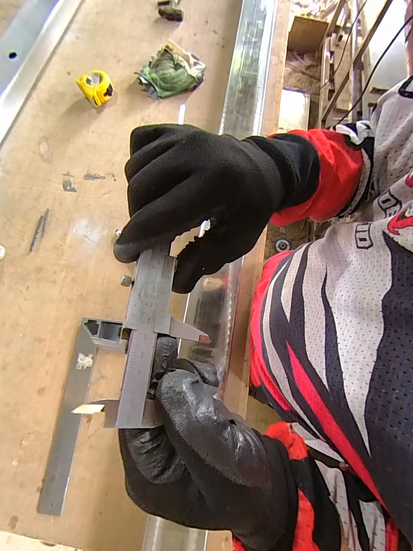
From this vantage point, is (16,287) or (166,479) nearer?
(166,479)

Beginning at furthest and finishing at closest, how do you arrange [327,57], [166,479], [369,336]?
[327,57], [369,336], [166,479]

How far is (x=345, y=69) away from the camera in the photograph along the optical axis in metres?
1.640

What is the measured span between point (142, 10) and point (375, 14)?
1.370m

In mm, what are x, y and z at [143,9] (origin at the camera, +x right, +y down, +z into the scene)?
(-206, -862, 798)

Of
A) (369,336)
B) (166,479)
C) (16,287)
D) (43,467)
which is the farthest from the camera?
(16,287)

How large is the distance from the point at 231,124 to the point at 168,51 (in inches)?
13.13

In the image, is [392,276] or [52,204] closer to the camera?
[392,276]

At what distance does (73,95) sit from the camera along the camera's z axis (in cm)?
69.8

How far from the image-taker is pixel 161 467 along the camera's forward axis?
13.2 cm

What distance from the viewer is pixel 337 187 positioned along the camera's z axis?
24.9cm

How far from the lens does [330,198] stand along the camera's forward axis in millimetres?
249

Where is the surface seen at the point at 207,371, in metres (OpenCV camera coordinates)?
(0.001, 0.071, 0.182)

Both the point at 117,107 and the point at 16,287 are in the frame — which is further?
the point at 117,107

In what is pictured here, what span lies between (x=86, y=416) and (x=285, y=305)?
446mm

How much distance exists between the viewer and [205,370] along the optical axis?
0.595 feet

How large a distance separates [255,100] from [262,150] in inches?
22.12

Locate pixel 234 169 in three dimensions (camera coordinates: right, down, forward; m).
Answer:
(0.016, -0.063, 0.145)

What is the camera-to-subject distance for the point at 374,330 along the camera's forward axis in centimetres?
20.0

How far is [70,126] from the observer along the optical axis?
0.670 m

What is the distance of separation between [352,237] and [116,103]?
74.3 cm

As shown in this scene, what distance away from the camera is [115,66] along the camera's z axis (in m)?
0.735

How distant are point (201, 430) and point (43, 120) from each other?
87.1 centimetres
